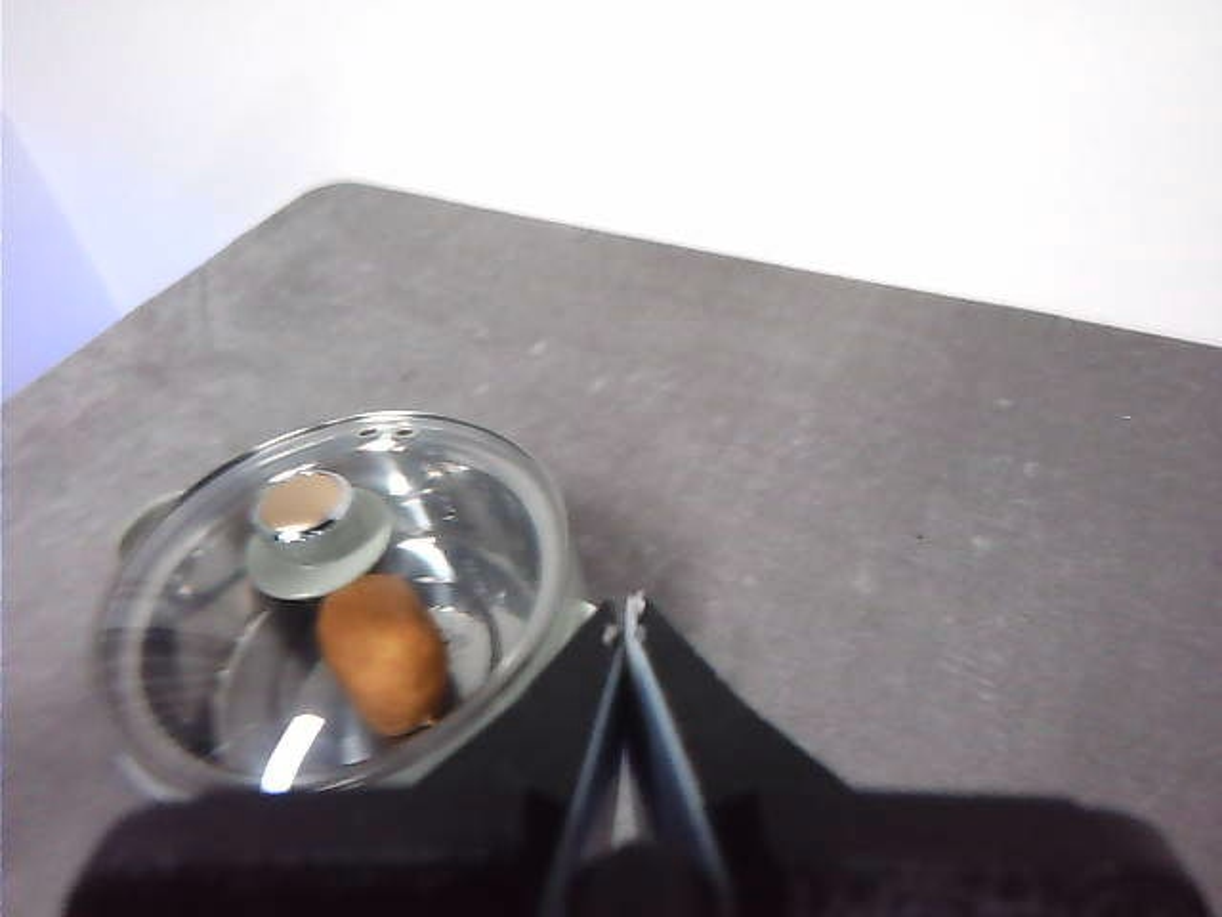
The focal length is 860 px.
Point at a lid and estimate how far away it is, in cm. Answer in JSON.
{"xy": [264, 663], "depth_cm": 50.7}
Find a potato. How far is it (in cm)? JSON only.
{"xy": [384, 650], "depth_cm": 44.8}
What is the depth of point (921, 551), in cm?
59.0
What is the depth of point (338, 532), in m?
0.402
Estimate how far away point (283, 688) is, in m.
0.505
